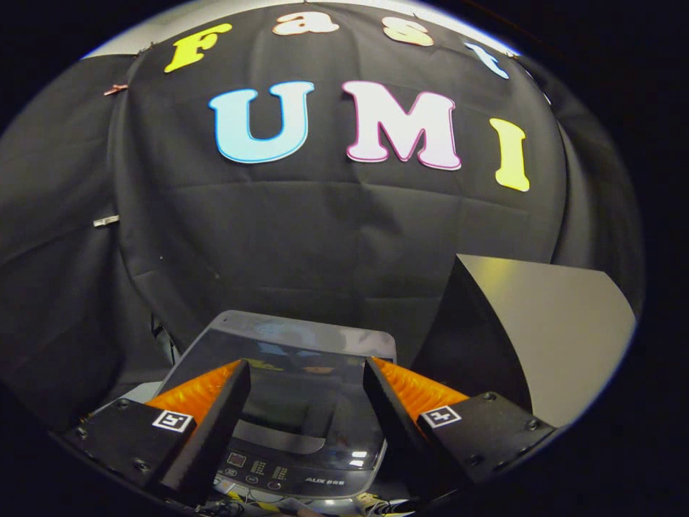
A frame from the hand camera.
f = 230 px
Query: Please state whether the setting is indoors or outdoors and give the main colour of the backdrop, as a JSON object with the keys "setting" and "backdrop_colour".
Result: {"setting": "indoors", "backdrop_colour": "black"}
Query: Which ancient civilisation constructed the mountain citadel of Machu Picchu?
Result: The Inca civilisation
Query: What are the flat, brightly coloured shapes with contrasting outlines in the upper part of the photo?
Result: Letters of the alphabet
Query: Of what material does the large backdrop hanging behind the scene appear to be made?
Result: Fabric or cloth
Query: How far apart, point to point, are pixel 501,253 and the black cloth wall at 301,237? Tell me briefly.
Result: It's about 0.708 m.
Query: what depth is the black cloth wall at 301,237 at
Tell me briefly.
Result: 0.692 m.
